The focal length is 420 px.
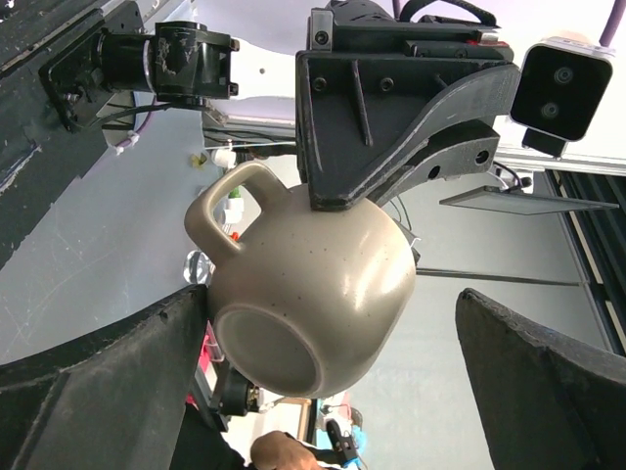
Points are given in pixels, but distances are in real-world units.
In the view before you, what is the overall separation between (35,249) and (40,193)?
0.054 meters

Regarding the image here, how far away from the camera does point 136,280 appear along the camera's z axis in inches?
24.73

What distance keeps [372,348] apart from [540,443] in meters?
0.055

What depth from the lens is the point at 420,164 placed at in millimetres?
185

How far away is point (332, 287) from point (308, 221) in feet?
0.082

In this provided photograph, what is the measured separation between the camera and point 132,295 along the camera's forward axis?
24.35 inches

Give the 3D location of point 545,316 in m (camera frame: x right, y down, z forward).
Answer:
(1.699, 0.596, 2.972)

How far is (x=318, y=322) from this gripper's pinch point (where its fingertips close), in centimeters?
3.3

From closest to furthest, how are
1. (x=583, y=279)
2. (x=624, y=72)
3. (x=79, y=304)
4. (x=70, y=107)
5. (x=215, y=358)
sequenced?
(x=70, y=107)
(x=79, y=304)
(x=624, y=72)
(x=215, y=358)
(x=583, y=279)

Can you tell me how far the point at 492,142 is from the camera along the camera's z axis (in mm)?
209

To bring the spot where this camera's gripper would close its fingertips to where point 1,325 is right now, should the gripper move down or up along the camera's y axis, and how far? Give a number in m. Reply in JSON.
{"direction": "down", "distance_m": 0.061}

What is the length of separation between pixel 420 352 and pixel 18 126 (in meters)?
2.768

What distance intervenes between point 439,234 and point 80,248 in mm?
3111

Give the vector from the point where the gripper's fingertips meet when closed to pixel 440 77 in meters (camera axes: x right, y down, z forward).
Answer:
(0.052, -0.090, 0.039)

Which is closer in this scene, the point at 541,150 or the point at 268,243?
the point at 268,243

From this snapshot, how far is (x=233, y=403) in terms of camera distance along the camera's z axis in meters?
0.997

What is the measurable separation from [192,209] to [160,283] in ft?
2.043

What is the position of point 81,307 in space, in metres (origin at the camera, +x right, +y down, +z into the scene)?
(-0.267, 0.085, 0.501)

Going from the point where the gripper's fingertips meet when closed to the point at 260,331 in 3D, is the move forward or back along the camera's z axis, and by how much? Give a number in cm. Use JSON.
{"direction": "back", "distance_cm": 2.3}

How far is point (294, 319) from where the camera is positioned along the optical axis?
0.117 metres

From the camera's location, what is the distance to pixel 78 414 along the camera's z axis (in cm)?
7.5

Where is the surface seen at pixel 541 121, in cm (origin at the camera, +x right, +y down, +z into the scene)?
(12.2, -6.1, 21.9)

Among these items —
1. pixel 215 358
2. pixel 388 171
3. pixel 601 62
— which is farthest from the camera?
pixel 215 358

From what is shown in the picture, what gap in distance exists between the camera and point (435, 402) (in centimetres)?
264.6

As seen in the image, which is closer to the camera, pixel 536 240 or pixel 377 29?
pixel 377 29

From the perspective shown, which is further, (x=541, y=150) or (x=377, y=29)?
(x=541, y=150)

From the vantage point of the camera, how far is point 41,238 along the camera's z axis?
0.427m
